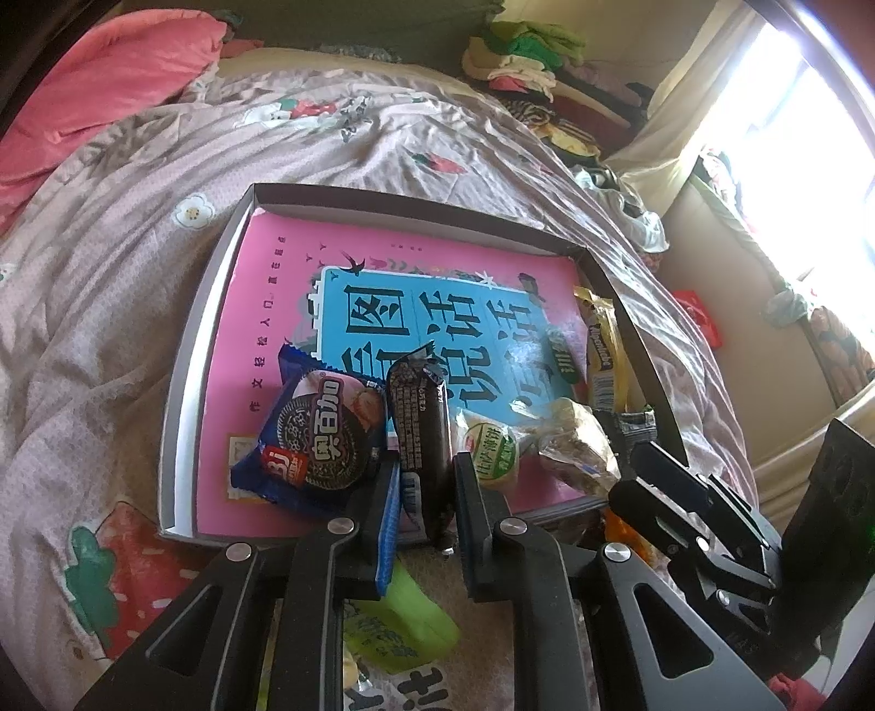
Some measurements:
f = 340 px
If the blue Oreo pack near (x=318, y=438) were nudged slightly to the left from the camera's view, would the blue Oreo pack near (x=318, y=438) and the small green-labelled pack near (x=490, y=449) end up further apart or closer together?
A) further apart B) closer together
A
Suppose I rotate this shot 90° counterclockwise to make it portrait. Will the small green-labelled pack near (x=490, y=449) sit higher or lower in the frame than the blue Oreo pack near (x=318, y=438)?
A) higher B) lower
A
